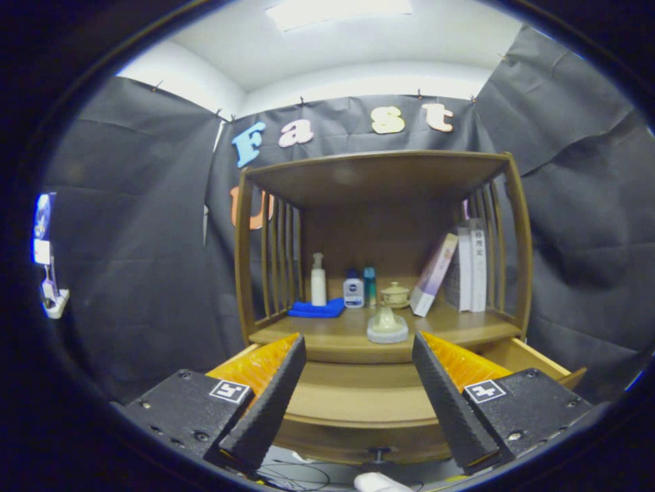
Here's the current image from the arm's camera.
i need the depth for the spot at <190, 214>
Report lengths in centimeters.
about 106.9 cm
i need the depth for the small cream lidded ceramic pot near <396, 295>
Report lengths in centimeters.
about 57.5 cm
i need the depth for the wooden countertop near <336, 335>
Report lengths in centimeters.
about 40.7 cm
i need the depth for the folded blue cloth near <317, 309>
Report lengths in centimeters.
about 56.5 cm
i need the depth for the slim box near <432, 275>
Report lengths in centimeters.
about 47.3 cm
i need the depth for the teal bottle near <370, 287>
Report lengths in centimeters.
about 64.7 cm
